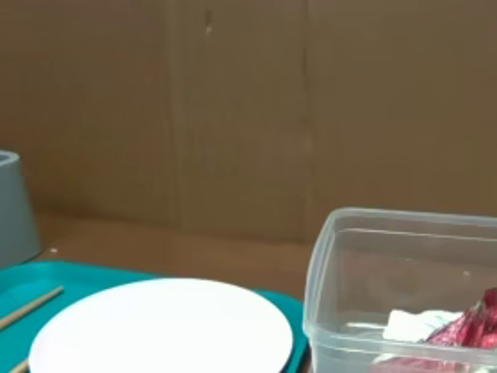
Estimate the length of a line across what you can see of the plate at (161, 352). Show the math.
Physical size ≈ 17.8 cm
Edges: (31, 356), (289, 356)
Apparent size = 289 − 31 = 258 px
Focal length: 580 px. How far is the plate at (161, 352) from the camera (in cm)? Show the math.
Distance = focal length × physical size / apparent size = 580 × 17.8 / 258 = 40.0 cm
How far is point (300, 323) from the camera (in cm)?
46.5
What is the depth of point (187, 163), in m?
0.64
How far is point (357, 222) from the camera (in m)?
0.43
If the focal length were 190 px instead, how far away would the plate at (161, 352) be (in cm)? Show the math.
Distance = focal length × physical size / apparent size = 190 × 17.8 / 258 = 13.1 cm
